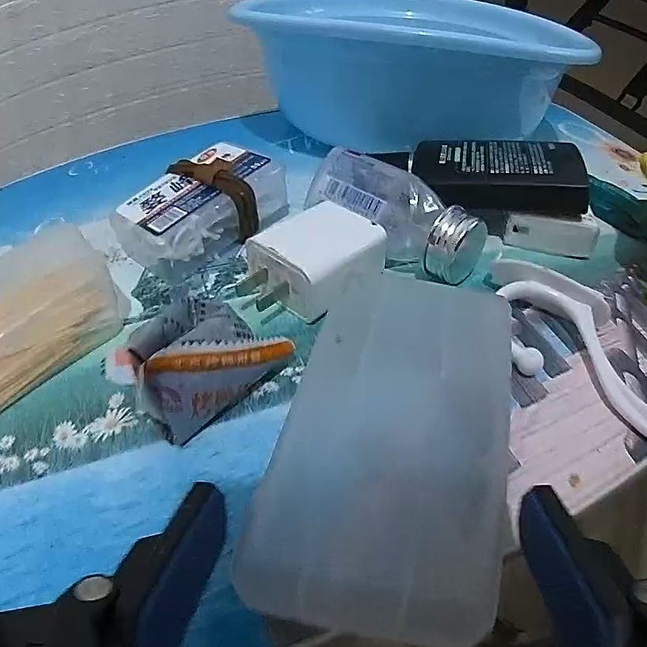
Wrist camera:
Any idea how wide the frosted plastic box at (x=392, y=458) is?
~58 millimetres
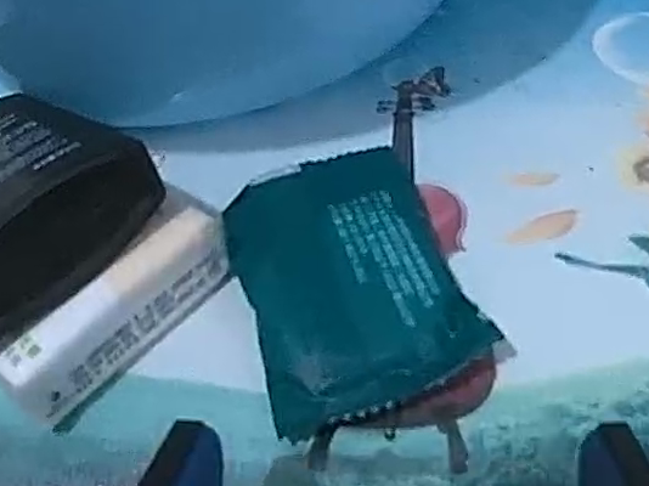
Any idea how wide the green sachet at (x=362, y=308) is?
~47 millimetres
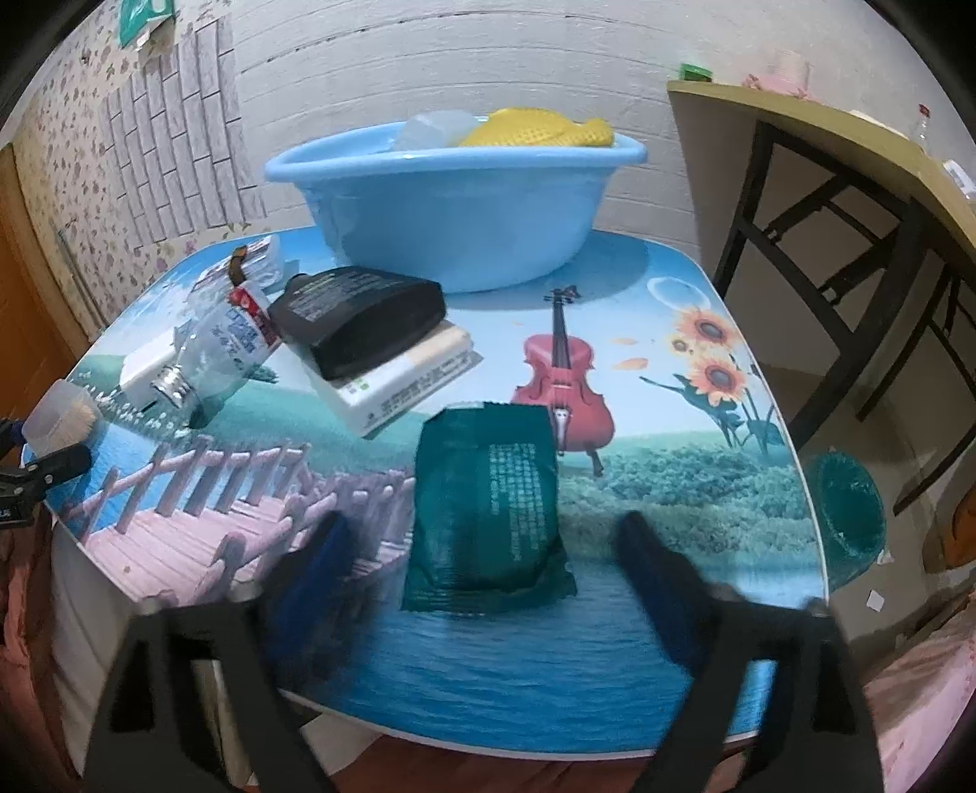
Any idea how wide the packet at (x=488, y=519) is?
~47 millimetres
